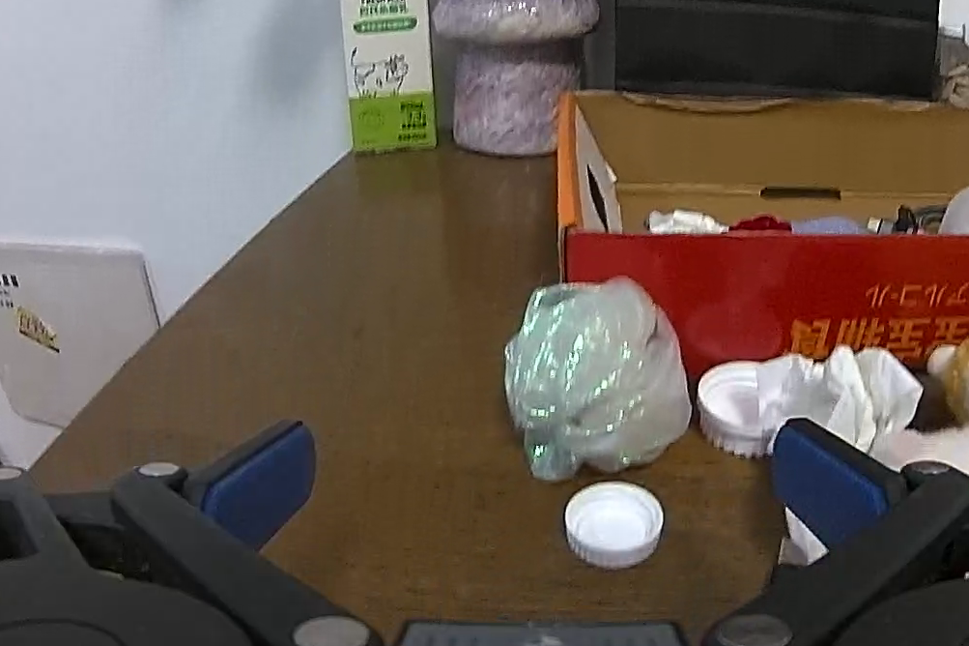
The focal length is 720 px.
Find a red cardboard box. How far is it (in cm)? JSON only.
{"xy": [880, 282], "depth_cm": 26.0}
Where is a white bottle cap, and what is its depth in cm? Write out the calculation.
Pixel: (614, 526)
Opposite edges: (564, 525), (664, 525)
Apparent span = 664 - 564 = 100 px
Real span: about 3.1 cm
Depth = focal length * real span / apparent span = 720 * 3.1 / 100 = 22.3 cm
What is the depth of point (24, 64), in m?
0.728
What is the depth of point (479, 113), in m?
0.579
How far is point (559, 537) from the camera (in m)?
0.221
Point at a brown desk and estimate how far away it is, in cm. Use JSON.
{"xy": [378, 297], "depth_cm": 37.4}
